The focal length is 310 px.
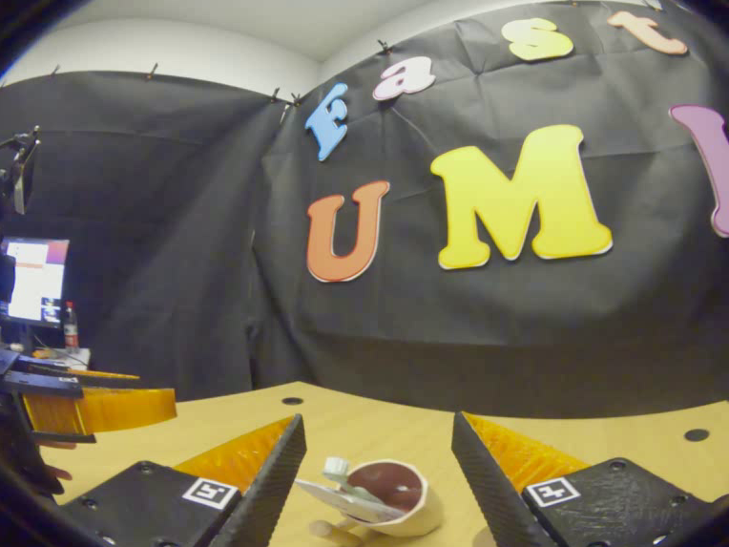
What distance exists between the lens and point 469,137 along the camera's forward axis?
0.646m

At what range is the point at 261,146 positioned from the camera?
126.5 cm

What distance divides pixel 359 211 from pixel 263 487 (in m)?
0.816

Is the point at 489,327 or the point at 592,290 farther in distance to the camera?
the point at 489,327

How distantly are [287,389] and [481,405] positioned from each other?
523mm

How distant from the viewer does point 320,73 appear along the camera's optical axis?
1.945 m

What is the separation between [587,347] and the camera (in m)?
0.408

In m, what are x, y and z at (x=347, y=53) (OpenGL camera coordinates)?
(-0.158, 1.927, -1.773)

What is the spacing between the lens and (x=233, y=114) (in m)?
1.176

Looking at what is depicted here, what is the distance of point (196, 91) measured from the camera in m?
1.037

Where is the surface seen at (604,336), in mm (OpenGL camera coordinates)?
(405, -117, -389)

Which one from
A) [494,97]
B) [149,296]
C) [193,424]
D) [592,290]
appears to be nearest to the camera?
[592,290]

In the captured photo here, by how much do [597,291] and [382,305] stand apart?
0.473m

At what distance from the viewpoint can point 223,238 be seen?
1.101 m

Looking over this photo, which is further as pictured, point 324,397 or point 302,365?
point 302,365

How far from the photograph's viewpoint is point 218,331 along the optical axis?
1.016 metres

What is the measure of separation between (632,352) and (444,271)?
42.7 cm

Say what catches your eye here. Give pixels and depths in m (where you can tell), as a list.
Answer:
- toothbrush (337, 468)
- tabletop (378, 428): 0.491 m
- partly hidden disc (485, 544)
- cup (390, 495)
